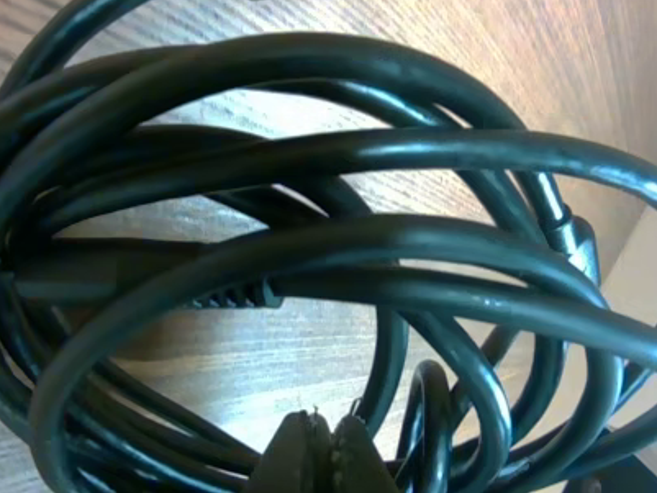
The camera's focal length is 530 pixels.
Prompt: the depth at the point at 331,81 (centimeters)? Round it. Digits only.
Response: 7

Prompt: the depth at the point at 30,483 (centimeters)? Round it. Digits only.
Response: 14

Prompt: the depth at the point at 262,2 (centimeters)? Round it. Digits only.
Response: 13

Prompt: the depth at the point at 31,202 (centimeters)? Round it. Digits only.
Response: 8

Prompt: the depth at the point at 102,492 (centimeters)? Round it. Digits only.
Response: 11

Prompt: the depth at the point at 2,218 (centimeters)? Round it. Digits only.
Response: 8

